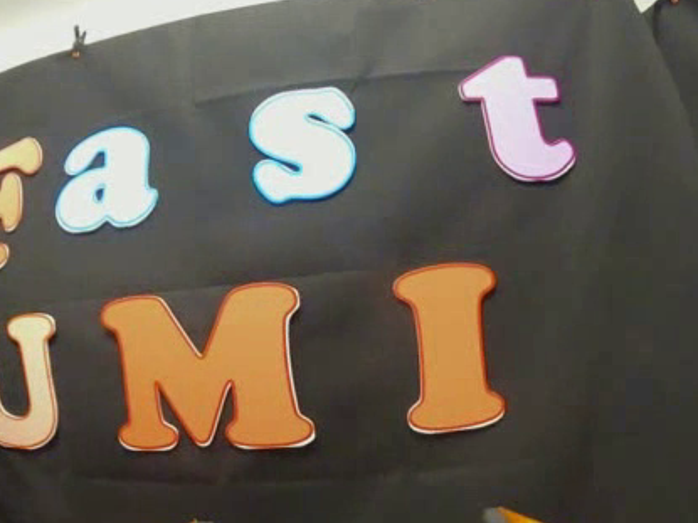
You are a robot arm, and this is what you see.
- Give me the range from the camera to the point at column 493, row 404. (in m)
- The camera is 0.826 meters from the point at column 493, row 404.
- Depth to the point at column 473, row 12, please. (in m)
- That's 1.007 meters.
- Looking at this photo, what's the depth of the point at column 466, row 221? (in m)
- 0.899 meters from the camera.
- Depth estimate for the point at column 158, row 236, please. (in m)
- Depth: 0.946 meters.
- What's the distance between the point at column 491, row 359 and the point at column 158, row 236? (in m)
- Close to 0.631 meters.
